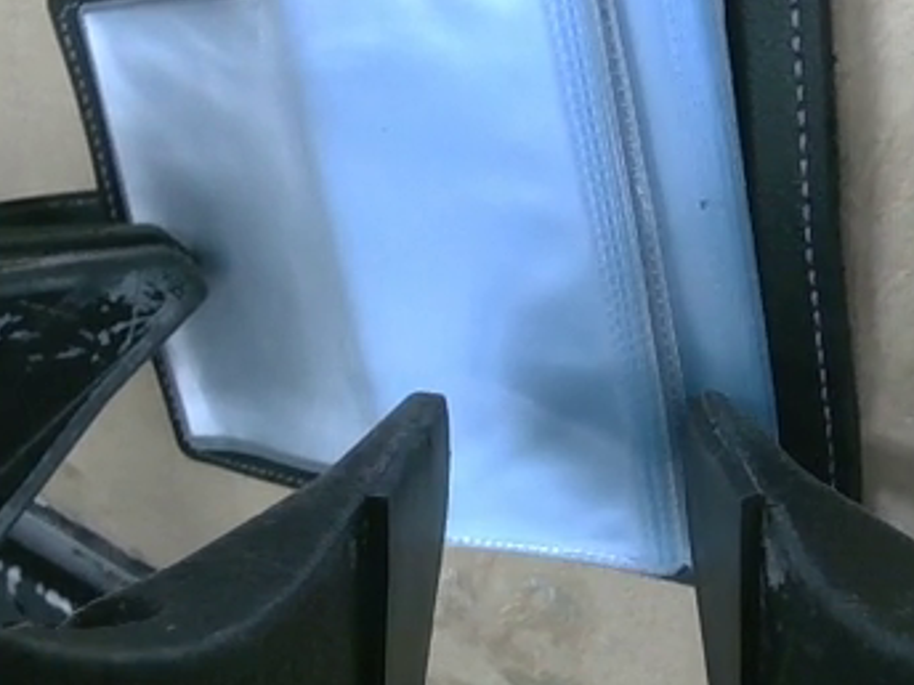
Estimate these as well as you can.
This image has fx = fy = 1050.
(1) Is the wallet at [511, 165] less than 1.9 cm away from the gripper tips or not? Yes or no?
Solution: no
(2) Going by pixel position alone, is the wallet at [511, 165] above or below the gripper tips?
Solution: above
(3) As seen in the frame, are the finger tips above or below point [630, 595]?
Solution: above
